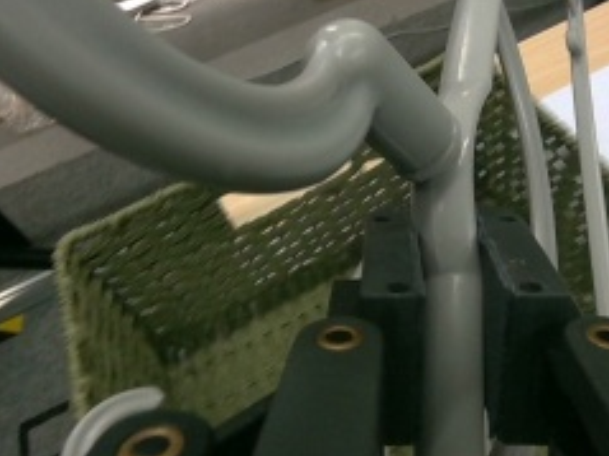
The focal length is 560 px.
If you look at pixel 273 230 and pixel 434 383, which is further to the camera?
pixel 273 230

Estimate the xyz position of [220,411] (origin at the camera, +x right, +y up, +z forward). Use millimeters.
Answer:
(-49, -111, 350)

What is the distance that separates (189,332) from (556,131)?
0.265 meters

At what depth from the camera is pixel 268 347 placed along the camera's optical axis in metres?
0.368

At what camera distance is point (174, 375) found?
1.231 feet

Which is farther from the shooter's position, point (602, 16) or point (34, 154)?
point (34, 154)

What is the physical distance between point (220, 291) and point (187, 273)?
0.030 m

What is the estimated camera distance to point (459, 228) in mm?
93

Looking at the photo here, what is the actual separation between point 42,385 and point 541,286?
4.695 ft

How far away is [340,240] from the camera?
1.276 feet

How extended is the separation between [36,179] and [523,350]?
72.89 inches

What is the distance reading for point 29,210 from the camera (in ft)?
5.453

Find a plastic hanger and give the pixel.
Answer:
(238,118)

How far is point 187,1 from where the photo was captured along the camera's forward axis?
211.5 centimetres

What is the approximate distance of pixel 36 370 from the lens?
4.458 ft

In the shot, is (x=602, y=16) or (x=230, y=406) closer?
(x=230, y=406)

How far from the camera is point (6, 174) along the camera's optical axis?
5.884ft

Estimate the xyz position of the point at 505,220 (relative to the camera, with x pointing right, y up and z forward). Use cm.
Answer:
(3.9, 0.1, 10.2)
